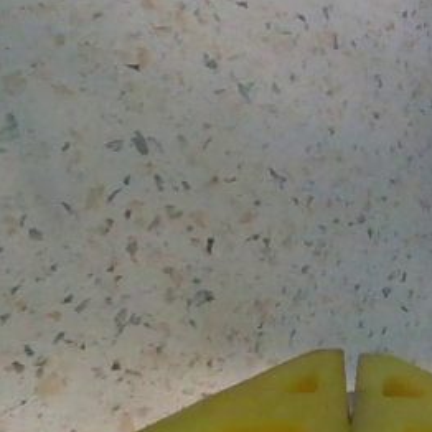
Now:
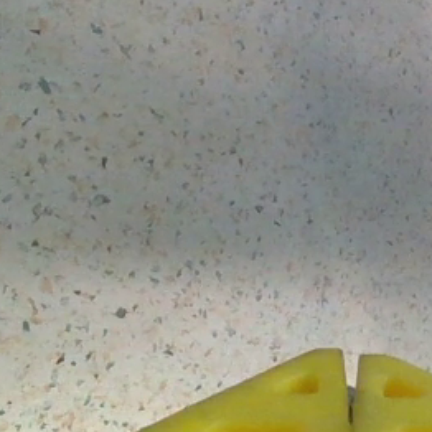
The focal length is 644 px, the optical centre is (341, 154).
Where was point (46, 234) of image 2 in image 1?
[132, 352]
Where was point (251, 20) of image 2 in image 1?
[391, 49]
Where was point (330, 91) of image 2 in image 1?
out of view
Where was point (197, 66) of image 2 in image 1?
[327, 110]
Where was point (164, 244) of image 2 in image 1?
[275, 350]
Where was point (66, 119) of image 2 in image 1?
[166, 188]
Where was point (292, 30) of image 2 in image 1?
out of view
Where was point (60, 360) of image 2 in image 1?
out of view
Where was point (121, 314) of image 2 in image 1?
out of view
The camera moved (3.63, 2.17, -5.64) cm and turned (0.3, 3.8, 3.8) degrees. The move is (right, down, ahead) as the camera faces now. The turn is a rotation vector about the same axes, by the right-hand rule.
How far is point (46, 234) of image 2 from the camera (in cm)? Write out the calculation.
In image 1: (132, 352)
Lens distortion: small
With the camera's turn undone = (132, 352) rotated by (-0.3, -3.8, -3.8) degrees = (98, 376)
Parallax in y = 376 - 234 = 142 px
Pixels from centre = 376 - 154 = 222 px
Depth = (focal length * move down - pixels from centre * move ahead) / parallax = (644 * 2.17 - 222 * (-5.64)) / 142 = (1397.48 - (-1252.08)) / 142 = 2649.56 / 142 = 18.7 cm
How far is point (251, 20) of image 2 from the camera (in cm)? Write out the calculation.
In image 1: (391, 49)
Lens distortion: small
With the camera's turn undone = (391, 49) rotated by (-0.3, -3.8, -3.8) degrees = (341, 51)
Parallax in x = 341 - 251 = 90 px
Pixels from centre = 341 - 341 = 0 px
Depth = (focal length * move right - pixels from centre * move ahead) / parallax = (644 * 3.63 - 0 * (-5.64)) / 90 = (2337.72 - 0) / 90 = 2337.72 / 90 = 26.0 cm
